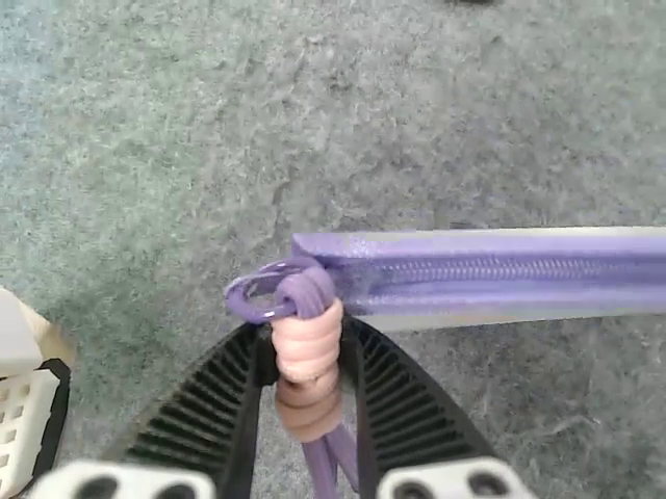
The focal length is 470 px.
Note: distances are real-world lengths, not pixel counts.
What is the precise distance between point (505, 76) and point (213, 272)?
196mm

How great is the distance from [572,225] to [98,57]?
0.919ft

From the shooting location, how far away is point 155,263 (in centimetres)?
24.5

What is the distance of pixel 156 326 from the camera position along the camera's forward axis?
239mm

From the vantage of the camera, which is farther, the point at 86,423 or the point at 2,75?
the point at 2,75

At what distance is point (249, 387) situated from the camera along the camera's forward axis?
0.336 feet

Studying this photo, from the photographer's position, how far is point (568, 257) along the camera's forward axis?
0.146m

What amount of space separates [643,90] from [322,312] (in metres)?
0.256

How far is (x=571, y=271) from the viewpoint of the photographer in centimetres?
14.9

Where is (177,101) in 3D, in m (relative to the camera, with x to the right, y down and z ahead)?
(-0.093, -0.084, 0.264)

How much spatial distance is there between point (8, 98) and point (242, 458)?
0.895ft

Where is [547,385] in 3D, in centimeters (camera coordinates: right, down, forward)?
(10.1, 6.7, 23.4)

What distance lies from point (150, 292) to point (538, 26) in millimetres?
265

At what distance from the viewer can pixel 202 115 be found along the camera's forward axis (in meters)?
0.263

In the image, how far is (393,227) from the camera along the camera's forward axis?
0.821ft

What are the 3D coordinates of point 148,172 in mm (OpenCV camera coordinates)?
(-106, -42, 255)

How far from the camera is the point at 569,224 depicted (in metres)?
0.251

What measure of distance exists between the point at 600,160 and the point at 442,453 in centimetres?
23.2

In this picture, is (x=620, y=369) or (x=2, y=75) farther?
(x=2, y=75)

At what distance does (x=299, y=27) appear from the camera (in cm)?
27.5
